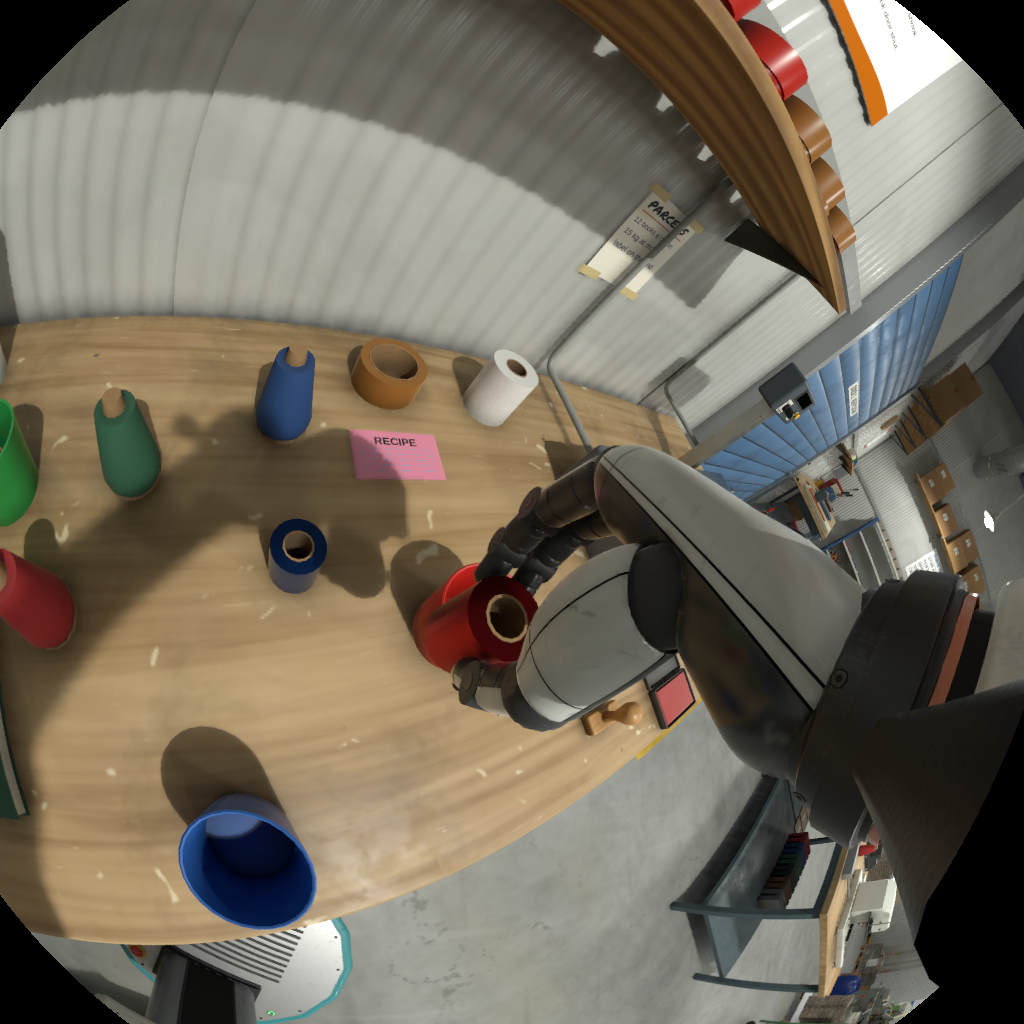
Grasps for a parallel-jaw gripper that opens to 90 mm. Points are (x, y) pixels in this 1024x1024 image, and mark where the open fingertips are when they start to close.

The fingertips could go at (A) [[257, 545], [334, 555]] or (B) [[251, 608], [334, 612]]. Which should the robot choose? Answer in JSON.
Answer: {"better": "A", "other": "misses"}

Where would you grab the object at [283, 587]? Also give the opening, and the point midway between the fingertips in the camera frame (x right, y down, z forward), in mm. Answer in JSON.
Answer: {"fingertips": [[259, 548], [331, 568]], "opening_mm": 74, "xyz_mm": [-205, 44, 323]}

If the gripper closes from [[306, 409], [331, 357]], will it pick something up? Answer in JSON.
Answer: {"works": false, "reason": "slips"}

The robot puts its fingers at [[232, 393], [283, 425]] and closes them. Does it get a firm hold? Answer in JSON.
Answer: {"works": false, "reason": "misses"}

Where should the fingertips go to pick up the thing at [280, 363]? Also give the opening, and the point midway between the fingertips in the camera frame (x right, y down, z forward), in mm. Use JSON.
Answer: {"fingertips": [[262, 371], [322, 382]], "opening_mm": 68, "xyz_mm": [-229, -141, 340]}

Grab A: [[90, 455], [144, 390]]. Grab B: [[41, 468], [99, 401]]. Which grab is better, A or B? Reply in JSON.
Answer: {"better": "A", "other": "misses"}

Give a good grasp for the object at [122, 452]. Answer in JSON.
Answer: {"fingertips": [[96, 456], [141, 390]]}

